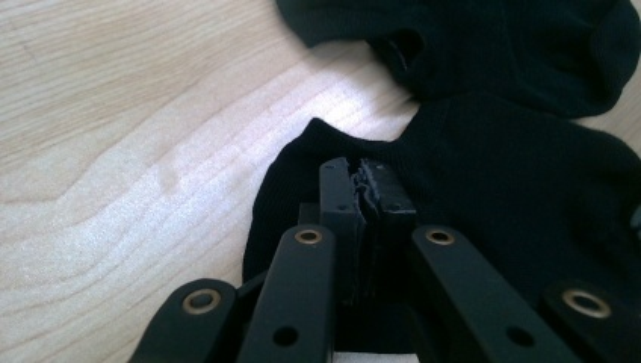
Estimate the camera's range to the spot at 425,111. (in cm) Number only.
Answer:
12
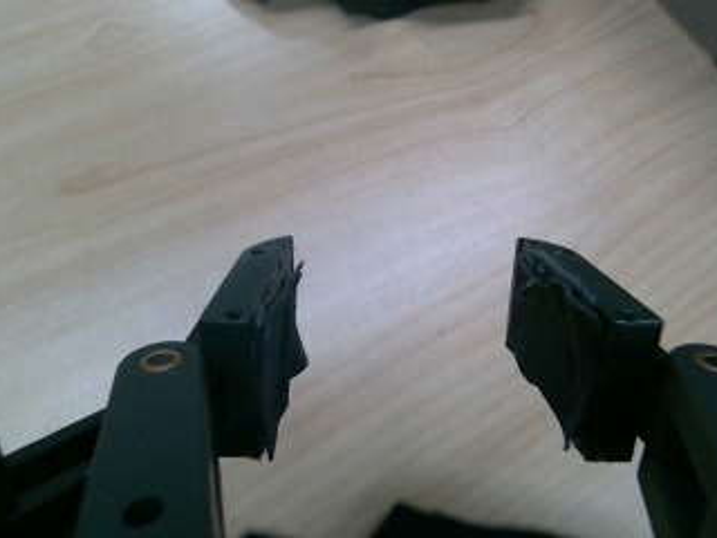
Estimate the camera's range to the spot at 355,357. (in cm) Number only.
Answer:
16
